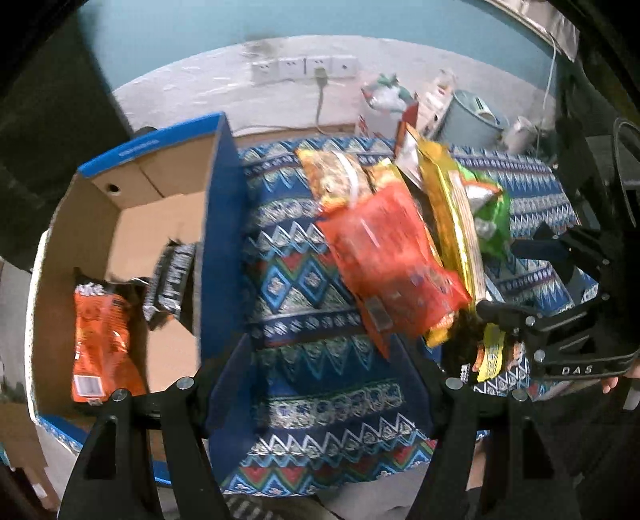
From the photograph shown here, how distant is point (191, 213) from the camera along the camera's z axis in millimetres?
285

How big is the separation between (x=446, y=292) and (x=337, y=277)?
109 millimetres

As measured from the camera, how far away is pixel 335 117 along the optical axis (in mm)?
827

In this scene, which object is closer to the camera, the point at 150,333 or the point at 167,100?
the point at 150,333

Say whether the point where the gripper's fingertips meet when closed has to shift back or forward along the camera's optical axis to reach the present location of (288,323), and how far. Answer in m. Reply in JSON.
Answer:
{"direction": "forward", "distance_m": 0.093}

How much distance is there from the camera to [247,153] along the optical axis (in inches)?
12.14

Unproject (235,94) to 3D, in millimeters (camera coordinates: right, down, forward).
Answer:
(-289, -605, 657)

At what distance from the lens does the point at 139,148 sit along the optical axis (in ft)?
0.657

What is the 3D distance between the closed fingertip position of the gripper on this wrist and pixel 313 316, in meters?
0.097

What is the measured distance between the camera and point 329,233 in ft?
0.830

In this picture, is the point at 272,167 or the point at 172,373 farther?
the point at 272,167

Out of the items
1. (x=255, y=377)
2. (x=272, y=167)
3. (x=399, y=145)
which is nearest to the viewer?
(x=255, y=377)

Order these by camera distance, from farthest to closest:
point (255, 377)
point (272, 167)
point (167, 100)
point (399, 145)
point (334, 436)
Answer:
1. point (167, 100)
2. point (272, 167)
3. point (399, 145)
4. point (255, 377)
5. point (334, 436)

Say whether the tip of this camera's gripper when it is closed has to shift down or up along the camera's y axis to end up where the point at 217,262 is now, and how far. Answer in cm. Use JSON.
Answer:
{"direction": "up", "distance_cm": 4.0}

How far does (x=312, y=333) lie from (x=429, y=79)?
0.975m

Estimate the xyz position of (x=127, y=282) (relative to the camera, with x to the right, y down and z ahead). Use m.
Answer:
(-0.230, 0.015, 0.231)

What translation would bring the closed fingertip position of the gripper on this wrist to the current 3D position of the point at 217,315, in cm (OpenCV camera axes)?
(-6.9, -0.3, 2.6)

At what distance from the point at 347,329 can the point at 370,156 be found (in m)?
0.238

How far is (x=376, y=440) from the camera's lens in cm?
18.0

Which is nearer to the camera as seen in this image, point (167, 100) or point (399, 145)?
point (399, 145)

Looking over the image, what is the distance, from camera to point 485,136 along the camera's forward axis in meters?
0.631

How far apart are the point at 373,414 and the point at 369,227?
0.592ft

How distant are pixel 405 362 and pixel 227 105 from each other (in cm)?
93.7

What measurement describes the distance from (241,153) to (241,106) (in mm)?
605

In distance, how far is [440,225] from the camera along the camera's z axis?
24.2cm

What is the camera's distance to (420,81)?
661 mm

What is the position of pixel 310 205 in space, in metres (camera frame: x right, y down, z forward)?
(-0.009, -0.074, 0.277)
